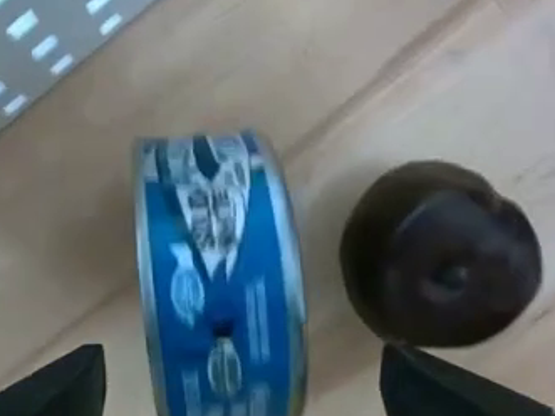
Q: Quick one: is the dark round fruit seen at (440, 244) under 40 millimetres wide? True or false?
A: false
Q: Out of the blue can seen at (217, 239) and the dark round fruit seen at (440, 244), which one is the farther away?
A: dark round fruit
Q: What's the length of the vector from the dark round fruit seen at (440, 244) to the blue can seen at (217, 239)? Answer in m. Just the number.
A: 0.069
